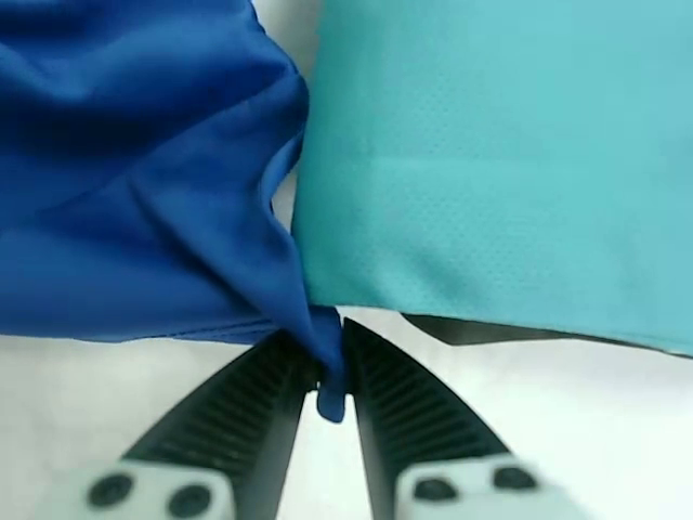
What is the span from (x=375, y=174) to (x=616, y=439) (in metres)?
0.145

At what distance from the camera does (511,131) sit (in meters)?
0.090

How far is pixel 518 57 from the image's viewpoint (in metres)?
0.091

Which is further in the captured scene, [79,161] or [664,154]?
[79,161]

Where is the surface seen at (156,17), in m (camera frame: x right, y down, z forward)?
(-0.056, -0.068, 0.138)

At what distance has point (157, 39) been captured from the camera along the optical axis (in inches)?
5.38

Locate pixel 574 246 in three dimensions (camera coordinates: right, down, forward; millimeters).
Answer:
(39, -3, 89)

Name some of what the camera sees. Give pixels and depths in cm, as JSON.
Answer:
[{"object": "blue shirt", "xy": [131, 196], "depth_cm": 14.7}, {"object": "teal shirt", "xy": [498, 163], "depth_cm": 9.0}]

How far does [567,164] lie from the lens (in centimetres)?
9.0

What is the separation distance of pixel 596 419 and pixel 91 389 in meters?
0.174

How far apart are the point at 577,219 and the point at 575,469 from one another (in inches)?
4.95

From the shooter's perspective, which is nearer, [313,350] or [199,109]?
[313,350]

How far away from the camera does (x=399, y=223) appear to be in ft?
0.295

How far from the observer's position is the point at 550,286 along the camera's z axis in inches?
3.54

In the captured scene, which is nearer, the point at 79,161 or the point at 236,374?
the point at 236,374

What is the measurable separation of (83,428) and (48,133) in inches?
3.84

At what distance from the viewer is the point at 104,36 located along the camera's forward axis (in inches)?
5.50

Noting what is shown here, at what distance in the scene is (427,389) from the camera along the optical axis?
10.4 cm
